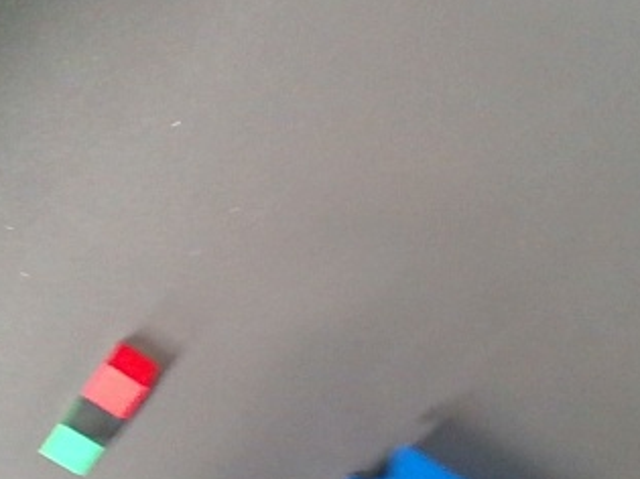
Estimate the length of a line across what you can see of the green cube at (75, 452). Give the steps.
True size ≈ 4.2 cm
Endpoints: (49, 437), (94, 463)
Size in the image = √((94 - 49)² + (463 - 437)²) = 52 px
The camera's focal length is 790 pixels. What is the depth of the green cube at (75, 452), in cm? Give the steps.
Depth = focal length · true size / size in the image = 790 · 4.2 / 52 = 63.8 cm
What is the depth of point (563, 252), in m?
0.559
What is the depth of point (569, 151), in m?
0.526
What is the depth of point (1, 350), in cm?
59.9
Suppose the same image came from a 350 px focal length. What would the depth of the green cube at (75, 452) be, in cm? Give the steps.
Depth = focal length · true size / size in the image = 350 · 4.2 / 52 = 28.3 cm
